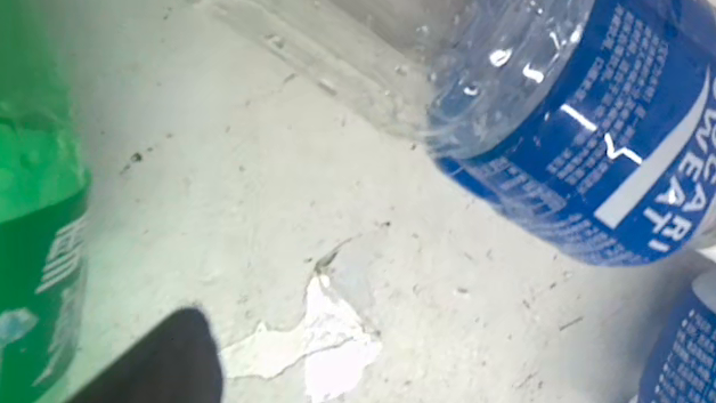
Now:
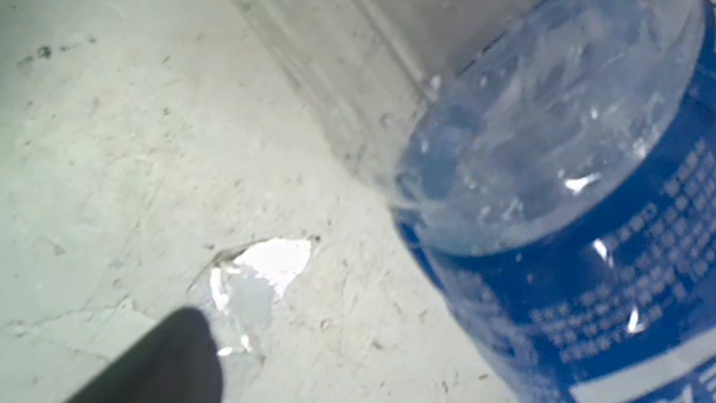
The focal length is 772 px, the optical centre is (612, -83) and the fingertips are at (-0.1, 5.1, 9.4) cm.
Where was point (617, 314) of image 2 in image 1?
[604, 143]
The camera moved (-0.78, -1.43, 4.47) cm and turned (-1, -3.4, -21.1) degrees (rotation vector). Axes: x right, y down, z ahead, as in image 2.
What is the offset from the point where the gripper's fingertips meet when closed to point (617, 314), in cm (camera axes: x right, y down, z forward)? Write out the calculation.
Same point in image 1: (604, 143)
Lens distortion: small
Without the rotation = (604, 143) rotated by (1, 3.4, 21.1) degrees = (571, 119)
Shift in y = 119 − 314 = -195 px
Pixels from centre = 119 − (-83) = 202 px
Depth = (focal length × move down − pixels from centre × move ahead) ÷ shift = (772 × (-1.43) − 202 × 4.47) ÷ (-195) = (-1103.96 − 902.94) ÷ (-195) = -2006.9 ÷ (-195) = 10.3 cm
Right of the camera ≈ 0.1 cm
Down from the camera ≈ 5.0 cm
From the fingertips = (right, down, depth) − fingertips = (0.1, 5.0, 10.3) − (-0.1, 5.1, 9.4) = (0.2, -0.1, 0.9) cm
Between the fingers? maybe
